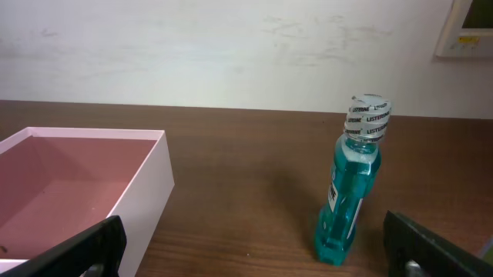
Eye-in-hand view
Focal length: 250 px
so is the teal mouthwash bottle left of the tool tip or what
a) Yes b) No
b
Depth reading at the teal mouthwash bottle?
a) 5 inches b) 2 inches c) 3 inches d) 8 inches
d
